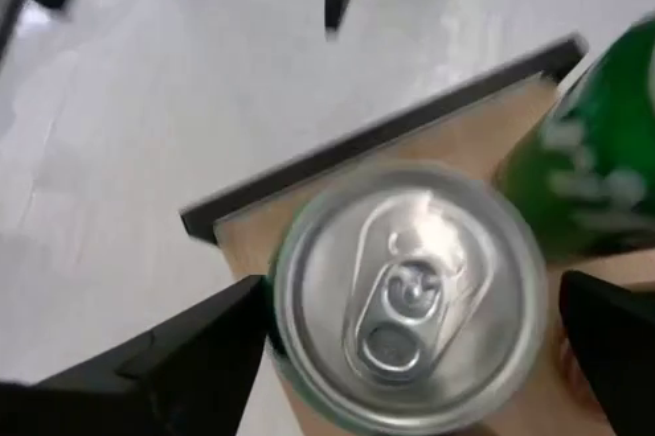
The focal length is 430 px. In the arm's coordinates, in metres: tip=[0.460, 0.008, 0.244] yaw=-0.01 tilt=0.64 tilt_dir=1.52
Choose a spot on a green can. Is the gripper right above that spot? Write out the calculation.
Green can: at (410, 296)
Where the gripper would land: (414, 300)
Offset right in the picture ≈ -0.004 m
Offset up in the picture ≈ -0.002 m
Picture right, in the arm's axes = (cos(yaw), sin(yaw)) = (cos(-0.01), sin(-0.01)) = (1.000, -0.010)
Picture up, in the arm's axes = (-sin(yaw), cos(yaw)) = (0.010, 1.000)
Move = offset right * picture right + offset up * picture up = -0.004 * (1.000, -0.010) + (-0.002) * (0.010, 1.000) = (-0.004, -0.002) m
New position = tip + move = (0.460, 0.008) + (-0.004, -0.002) = (0.456, 0.006) m
Distance to move = sqrt((-0.004)^2 + (-0.002)^2) = 0.004 m
Lined up (within 0.02 m)? 0.004 < 0.02, so yes
